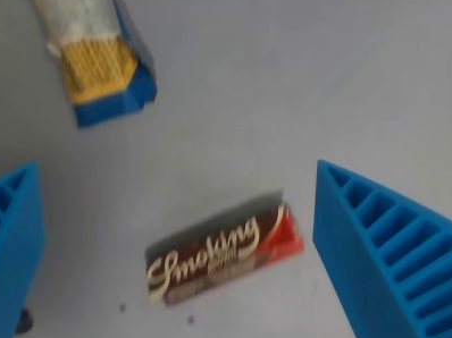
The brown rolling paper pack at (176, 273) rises 2.3 centimetres from the work surface.
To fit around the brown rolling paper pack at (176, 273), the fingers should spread 2.6 centimetres.
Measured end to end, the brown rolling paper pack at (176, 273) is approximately 7.6 centimetres.
